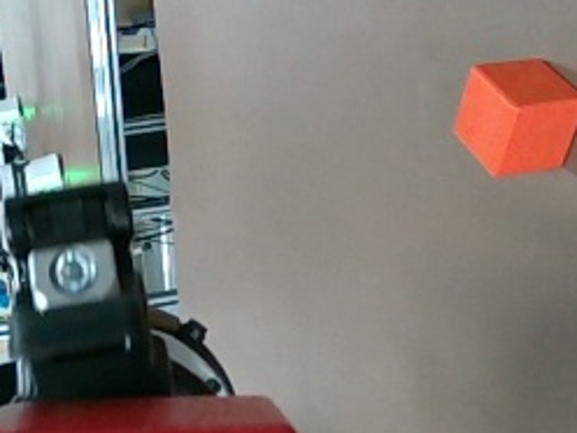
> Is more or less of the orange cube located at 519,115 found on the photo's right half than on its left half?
more
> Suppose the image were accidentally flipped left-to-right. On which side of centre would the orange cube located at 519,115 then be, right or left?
left
